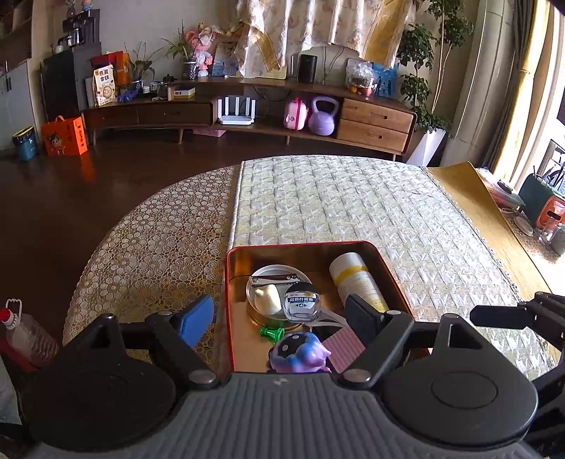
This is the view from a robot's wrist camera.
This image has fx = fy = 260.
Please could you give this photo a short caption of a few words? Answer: Box of odds and ends on a table
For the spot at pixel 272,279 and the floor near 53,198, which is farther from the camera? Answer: The floor near 53,198.
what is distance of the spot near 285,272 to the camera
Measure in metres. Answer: 0.31 metres.
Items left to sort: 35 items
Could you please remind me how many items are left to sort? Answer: There are 35 items left to sort.
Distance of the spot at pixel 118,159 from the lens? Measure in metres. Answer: 1.57 metres.
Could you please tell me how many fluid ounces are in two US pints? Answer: 32 US fluid ounces
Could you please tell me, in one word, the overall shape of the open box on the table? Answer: Rectangular
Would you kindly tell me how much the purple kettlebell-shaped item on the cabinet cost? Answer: Can't tell from the photo
